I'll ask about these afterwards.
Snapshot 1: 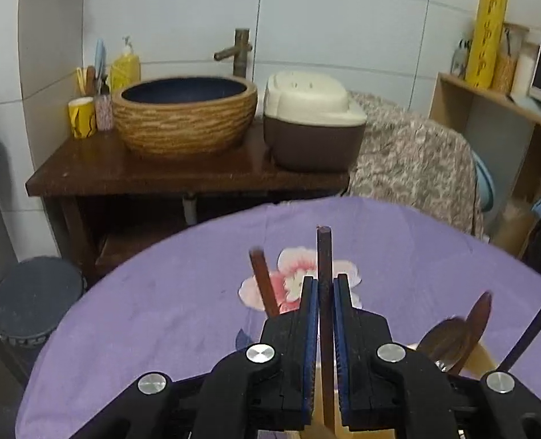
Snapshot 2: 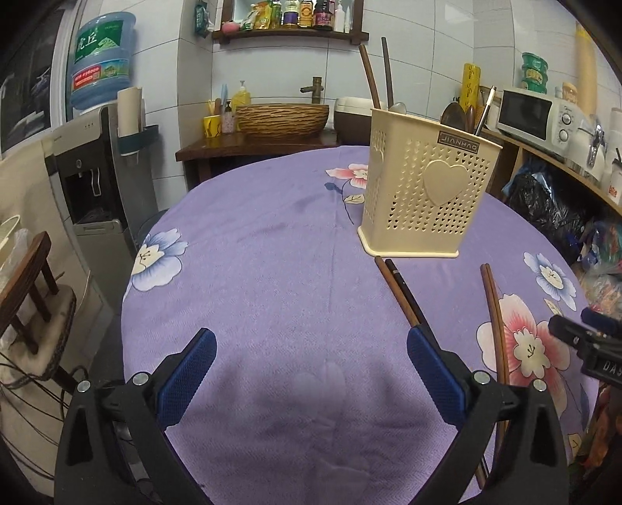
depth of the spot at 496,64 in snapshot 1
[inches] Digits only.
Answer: 35.7
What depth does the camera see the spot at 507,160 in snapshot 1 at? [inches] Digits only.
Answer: 40.4
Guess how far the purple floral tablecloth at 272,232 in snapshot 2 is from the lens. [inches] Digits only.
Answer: 11.1
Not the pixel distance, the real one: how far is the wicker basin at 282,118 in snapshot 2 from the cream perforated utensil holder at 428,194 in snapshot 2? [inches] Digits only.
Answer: 27.5
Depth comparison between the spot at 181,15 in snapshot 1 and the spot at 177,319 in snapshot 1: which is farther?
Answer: spot at 181,15 in snapshot 1
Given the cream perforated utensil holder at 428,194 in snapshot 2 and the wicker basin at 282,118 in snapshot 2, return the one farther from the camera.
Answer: wicker basin
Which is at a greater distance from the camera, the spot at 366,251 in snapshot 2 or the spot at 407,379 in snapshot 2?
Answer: spot at 366,251 in snapshot 2
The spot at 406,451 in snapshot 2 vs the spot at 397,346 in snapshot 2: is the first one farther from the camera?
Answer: No
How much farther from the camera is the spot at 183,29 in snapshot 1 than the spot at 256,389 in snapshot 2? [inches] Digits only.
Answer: 32.5
